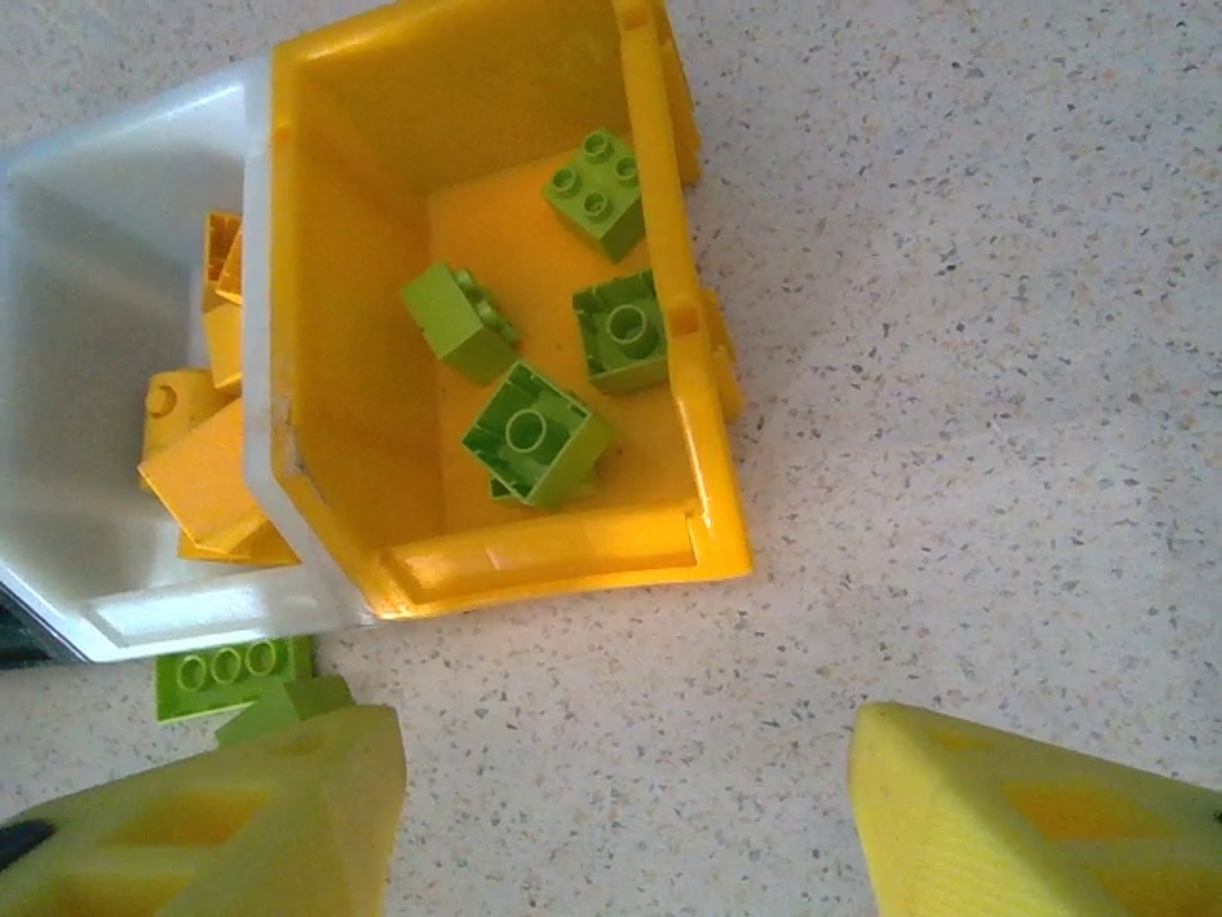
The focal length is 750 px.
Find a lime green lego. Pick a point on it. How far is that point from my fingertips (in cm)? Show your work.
Where the fingertips would meet: at (625, 743), depth: about 9.3 cm
Lime green lego: at (464, 329), depth: about 24.5 cm
Forward = object depth - fingertip depth = 24.5 - 9.3 = 15.2 cm
Right of the fingertips: about -5.0 cm
Down from the fingertips: about -7.9 cm
Total distance = sqrt(forward^2 + right^2 + down^2) = sqrt(15.2^2 + (-5.0)^2 + (-7.9)^2) = 17.8 cm
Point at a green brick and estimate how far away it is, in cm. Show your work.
Position in the image: (537, 438)
Opposite edges: (485, 406), (589, 477)
Apparent size = sqrt((589 - 485)^2 + (477 - 406)^2) = 126 px
Actual size: about 3.7 cm
Distance = focal length * actual size / apparent size = 750 * 3.7 / 126 = 22.0 cm
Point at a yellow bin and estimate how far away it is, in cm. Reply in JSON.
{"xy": [426, 119], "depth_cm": 25.7}
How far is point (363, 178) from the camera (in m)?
0.255
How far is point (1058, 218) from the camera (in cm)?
22.9
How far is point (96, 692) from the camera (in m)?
0.305
